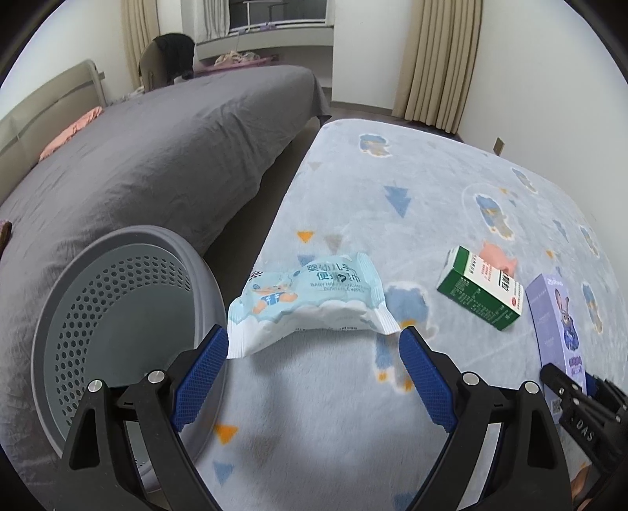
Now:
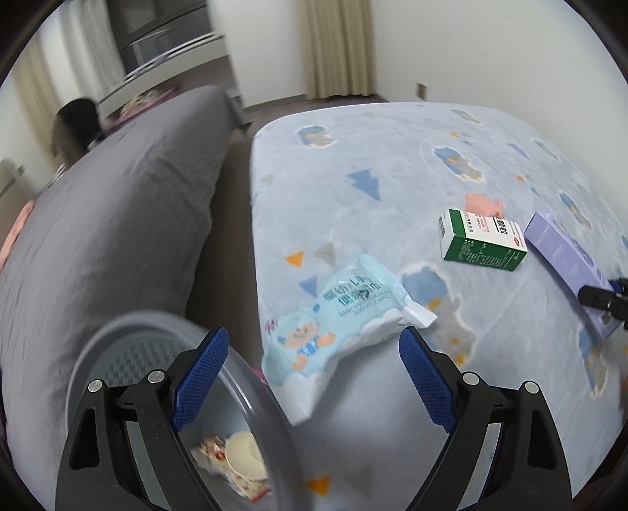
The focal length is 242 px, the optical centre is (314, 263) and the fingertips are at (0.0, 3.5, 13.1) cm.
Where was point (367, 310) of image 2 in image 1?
[336, 291]
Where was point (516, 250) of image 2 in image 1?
[509, 309]
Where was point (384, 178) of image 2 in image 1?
[417, 201]
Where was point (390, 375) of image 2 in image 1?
[337, 366]
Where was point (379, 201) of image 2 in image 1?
[401, 218]
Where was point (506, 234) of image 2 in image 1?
[506, 291]
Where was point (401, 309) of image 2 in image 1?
[370, 307]
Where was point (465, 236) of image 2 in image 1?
[462, 273]
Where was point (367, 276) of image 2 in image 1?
[354, 269]
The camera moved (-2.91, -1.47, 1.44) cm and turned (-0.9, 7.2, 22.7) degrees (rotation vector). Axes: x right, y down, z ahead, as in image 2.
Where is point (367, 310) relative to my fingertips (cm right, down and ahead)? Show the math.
In image 1: (336, 291)
Lens distortion: small
Corrected for the turn = (336, 291) rotated by (0.9, -7.2, -22.7) degrees = (315, 282)
Disparity in x = 315 - 367 = -52 px
Pixels from centre = 315 - 314 = 1 px
Depth = (focal length × move right - pixels from centre × move ahead) / disparity = (242 × (-2.91) - 1 × 1.44) / (-52) = (-704.22 - 1.44) / (-52) = -705.66 / (-52) = 13.6 cm
Right of the camera ≈ 3.1 cm
Down from the camera ≈ 2.8 cm
Offset = (right, down, depth) - fingertips = (3.1, 2.8, 13.6) - (0.0, 3.5, 13.1) = (3.1, -0.7, 0.5) cm
Is that point where the fingertips would close? maybe
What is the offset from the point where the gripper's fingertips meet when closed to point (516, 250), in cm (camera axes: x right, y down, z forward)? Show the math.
In image 1: (509, 309)
Lens distortion: too large to triangulate
Depth ≈ 15.0 cm
Right of the camera ≈ 17.0 cm
Down from the camera ≈ -1.1 cm
Offset = (right, down, depth) - fingertips = (17.0, -1.1, 15.0) - (0.0, 3.5, 13.1) = (17.0, -4.6, 1.9) cm
Is that point where the fingertips would close? no
